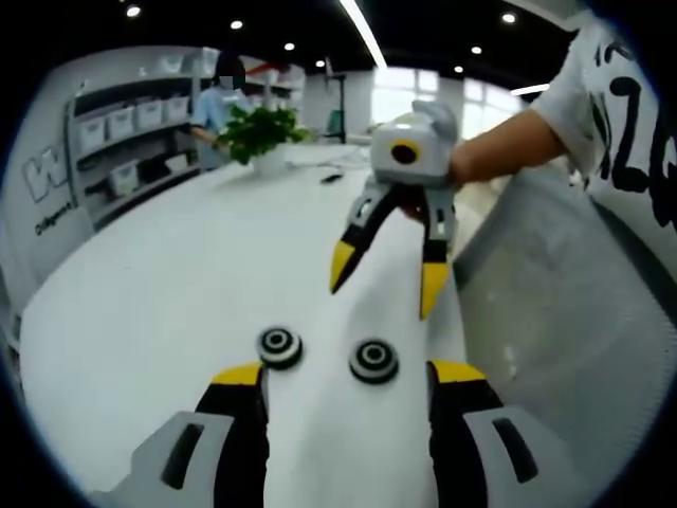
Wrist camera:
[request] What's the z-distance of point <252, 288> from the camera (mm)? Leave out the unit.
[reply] 280
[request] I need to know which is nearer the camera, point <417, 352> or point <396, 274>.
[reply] point <417, 352>
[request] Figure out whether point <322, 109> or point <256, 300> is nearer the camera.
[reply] point <256, 300>
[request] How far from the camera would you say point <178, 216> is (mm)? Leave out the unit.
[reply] 524
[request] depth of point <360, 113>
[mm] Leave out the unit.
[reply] 4221
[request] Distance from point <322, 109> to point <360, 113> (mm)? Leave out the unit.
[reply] 848
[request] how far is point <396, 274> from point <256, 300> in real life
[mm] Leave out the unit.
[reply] 189
